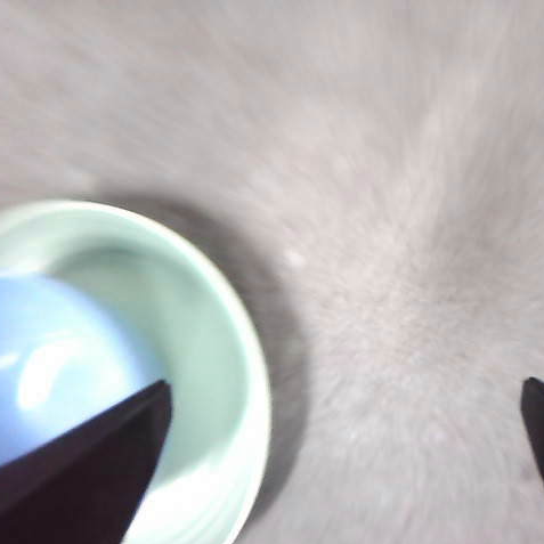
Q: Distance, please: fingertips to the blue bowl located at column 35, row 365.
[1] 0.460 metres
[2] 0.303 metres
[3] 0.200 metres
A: [3] 0.200 metres
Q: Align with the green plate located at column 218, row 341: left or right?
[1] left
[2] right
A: [1] left
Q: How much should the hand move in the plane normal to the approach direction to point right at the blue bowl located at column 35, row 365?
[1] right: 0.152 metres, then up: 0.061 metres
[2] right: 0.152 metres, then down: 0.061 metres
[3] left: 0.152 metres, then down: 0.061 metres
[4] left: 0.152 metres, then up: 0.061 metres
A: [3] left: 0.152 metres, then down: 0.061 metres
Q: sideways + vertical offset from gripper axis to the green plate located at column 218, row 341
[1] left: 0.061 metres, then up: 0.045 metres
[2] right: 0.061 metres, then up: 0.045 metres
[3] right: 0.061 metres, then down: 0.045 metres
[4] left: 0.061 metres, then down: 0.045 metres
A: [4] left: 0.061 metres, then down: 0.045 metres
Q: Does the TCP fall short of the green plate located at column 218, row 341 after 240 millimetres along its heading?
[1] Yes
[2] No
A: [2] No
